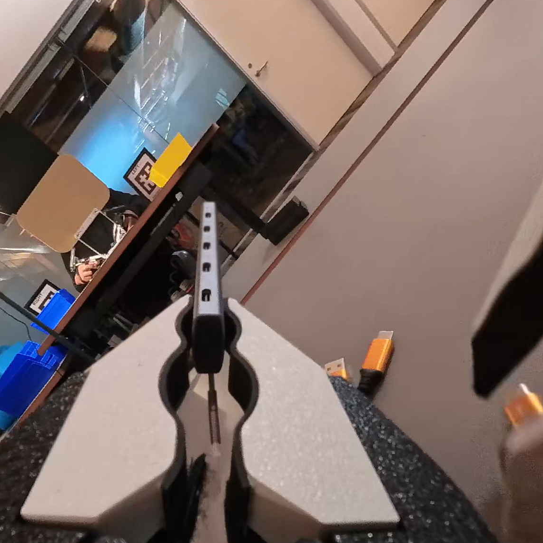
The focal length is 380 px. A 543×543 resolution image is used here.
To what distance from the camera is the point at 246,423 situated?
7.7cm

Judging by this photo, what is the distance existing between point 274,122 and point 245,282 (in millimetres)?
3967

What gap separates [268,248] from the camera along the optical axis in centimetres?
53.5

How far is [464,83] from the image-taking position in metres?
0.417

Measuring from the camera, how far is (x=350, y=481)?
6.8 centimetres

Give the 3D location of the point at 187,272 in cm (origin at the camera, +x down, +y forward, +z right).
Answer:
(1.3, 160.4, -36.8)

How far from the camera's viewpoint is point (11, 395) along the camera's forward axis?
1.484 meters

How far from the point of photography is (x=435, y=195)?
30.3cm

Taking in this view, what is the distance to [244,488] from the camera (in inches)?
2.55

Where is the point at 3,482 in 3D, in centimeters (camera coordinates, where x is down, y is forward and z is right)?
(3.7, 5.6, -4.8)

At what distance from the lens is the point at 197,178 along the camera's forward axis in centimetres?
168.6

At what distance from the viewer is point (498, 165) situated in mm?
273

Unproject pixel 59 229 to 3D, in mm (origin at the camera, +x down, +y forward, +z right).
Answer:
(-169, 1486, -869)
